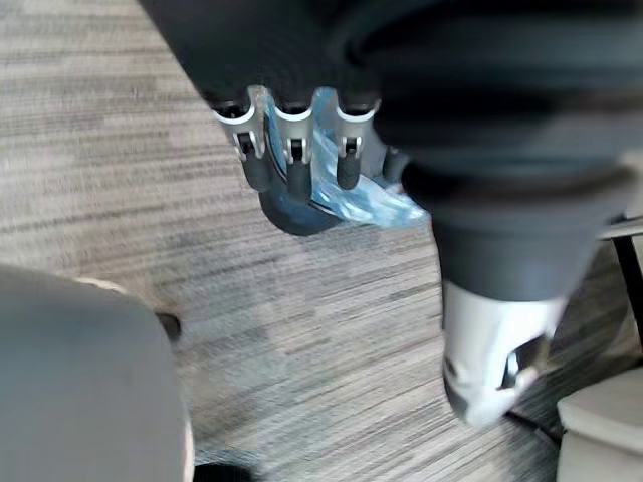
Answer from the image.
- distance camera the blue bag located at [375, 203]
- around 0.31 metres
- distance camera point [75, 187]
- around 0.47 metres
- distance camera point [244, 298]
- around 0.54 metres
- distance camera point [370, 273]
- around 0.64 metres
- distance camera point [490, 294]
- around 0.05 metres
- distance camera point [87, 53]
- around 0.50 metres
